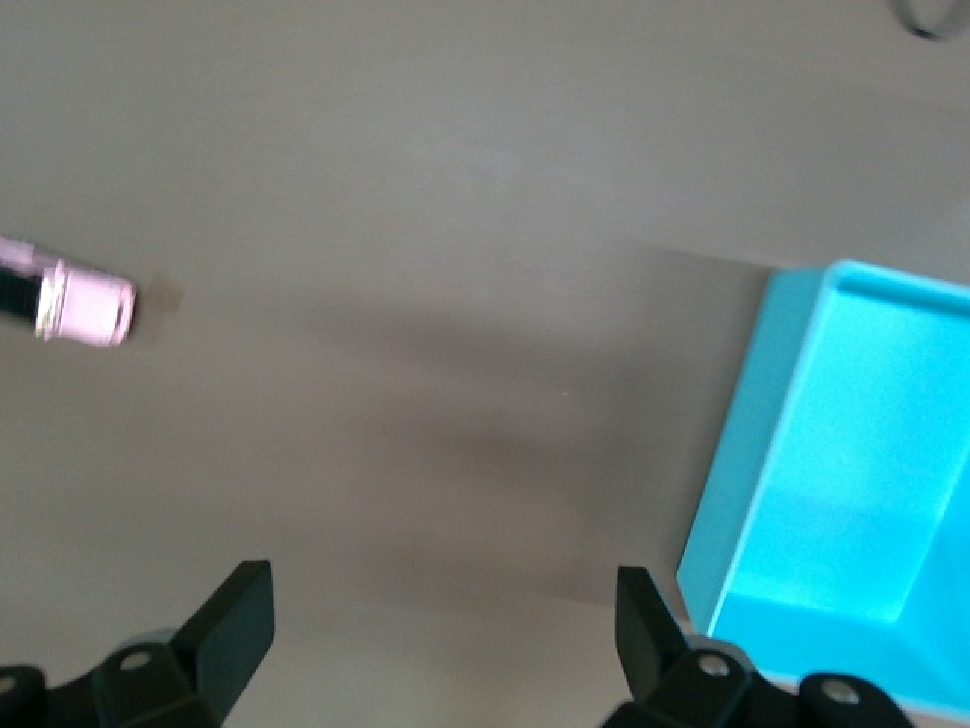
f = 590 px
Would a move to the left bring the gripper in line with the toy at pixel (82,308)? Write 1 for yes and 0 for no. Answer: 1
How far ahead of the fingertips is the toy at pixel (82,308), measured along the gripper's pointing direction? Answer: 31.5 centimetres or so.
